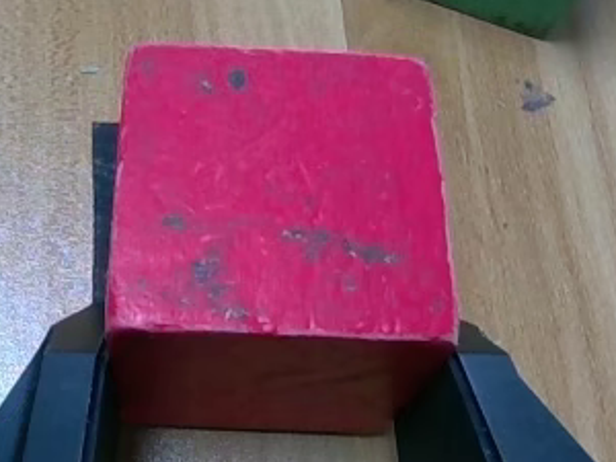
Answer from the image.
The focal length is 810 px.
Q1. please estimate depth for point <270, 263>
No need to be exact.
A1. Roughly 4 in.

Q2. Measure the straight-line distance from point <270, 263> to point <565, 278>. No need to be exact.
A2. Roughly 3 in.

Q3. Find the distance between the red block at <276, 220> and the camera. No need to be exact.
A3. Roughly 4 in.

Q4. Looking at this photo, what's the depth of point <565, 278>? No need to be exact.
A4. Roughly 6 in.

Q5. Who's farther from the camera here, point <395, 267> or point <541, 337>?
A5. Point <541, 337>.

